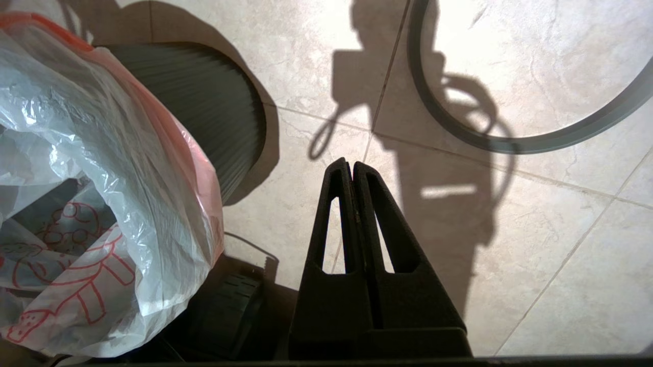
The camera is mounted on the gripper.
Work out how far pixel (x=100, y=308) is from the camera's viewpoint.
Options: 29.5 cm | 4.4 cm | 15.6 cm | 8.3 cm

29.5 cm

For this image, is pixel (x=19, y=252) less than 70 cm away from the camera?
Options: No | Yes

Yes

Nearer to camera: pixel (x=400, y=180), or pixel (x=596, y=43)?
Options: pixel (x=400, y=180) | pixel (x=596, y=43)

pixel (x=596, y=43)

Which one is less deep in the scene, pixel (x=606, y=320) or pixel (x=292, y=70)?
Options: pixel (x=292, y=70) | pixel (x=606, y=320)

pixel (x=292, y=70)

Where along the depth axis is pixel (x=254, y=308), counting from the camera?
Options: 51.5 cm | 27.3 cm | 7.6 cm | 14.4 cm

51.5 cm

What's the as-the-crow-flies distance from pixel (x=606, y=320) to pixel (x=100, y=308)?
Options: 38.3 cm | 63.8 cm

63.8 cm

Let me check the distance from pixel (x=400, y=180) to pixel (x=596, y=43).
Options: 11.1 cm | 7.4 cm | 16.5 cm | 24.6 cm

24.6 cm

